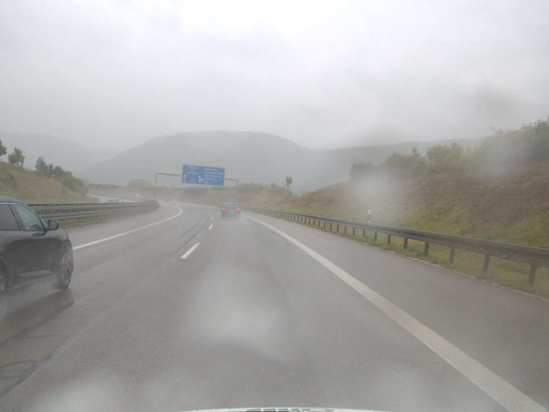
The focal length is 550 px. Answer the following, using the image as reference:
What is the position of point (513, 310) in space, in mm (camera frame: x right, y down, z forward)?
(3416, 1430, 8025)

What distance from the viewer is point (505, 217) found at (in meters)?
21.5

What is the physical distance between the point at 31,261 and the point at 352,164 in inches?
2156

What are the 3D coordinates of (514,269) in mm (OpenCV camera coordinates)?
(5839, 1463, 13640)

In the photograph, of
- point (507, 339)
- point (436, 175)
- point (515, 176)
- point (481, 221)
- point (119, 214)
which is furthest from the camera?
point (119, 214)

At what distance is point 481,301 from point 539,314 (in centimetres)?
108

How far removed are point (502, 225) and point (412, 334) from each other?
15.4m

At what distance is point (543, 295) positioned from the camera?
9.64 metres

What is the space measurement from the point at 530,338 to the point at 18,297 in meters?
6.27

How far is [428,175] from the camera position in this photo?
40.8 metres

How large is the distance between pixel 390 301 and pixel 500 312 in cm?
159

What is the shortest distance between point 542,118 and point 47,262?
88.7ft

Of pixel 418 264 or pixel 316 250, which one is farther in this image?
pixel 316 250

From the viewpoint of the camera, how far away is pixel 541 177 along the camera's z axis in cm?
2333

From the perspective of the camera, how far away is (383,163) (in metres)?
52.6

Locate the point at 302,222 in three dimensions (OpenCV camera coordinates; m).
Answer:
(2.09, 1.22, 41.76)

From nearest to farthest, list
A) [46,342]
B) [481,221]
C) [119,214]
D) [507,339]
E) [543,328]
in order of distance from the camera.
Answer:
[46,342]
[507,339]
[543,328]
[481,221]
[119,214]

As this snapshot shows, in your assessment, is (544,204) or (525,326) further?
(544,204)

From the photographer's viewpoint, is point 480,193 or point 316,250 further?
point 480,193

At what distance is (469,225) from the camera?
2331 cm

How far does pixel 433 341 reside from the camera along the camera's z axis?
6.16m

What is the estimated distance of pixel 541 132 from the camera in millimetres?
26405

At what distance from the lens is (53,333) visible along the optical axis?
6.35 metres
